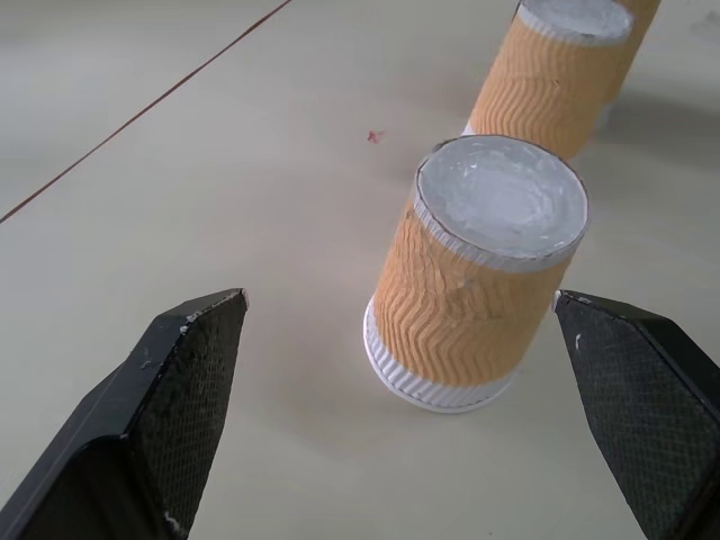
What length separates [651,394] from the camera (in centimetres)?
6.9

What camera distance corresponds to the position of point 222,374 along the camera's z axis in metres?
0.084

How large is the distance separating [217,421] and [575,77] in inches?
8.67

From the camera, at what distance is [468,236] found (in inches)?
4.93

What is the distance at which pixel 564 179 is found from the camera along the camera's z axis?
138 mm

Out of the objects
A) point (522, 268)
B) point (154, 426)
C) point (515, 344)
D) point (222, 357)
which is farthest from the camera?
point (515, 344)

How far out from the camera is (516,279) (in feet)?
0.414

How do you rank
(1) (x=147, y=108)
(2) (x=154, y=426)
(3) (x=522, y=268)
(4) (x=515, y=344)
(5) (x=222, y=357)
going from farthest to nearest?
(1) (x=147, y=108)
(4) (x=515, y=344)
(3) (x=522, y=268)
(5) (x=222, y=357)
(2) (x=154, y=426)

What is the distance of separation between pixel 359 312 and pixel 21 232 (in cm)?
17.6

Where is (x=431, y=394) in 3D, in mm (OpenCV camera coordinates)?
(27, 47, 170)

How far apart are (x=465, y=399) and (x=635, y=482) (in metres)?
0.099

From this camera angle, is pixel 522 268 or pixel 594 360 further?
pixel 522 268

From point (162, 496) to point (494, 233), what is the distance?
0.102m

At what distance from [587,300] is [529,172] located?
0.065 m

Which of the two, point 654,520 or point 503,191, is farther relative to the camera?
point 503,191

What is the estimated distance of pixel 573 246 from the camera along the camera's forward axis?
4.98 inches

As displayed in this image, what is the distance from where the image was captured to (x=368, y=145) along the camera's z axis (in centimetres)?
27.7

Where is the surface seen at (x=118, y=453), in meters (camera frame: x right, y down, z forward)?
(-0.031, 0.023, 0.056)

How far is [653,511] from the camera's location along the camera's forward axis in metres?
0.068

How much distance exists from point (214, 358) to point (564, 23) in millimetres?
217

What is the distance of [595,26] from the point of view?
205mm

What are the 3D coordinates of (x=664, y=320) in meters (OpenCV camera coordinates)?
(0.052, 0.008, 0.075)

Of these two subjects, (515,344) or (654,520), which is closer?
(654,520)
